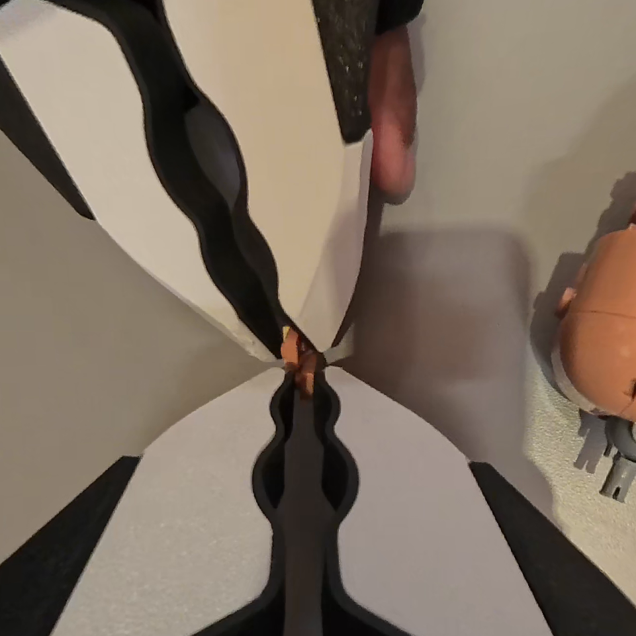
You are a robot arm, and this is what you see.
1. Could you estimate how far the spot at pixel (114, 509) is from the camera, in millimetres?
79 mm
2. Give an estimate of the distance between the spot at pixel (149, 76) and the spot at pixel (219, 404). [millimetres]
64 mm
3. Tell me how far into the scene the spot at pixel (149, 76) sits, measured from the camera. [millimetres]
111 mm
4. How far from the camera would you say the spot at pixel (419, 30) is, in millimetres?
171 mm
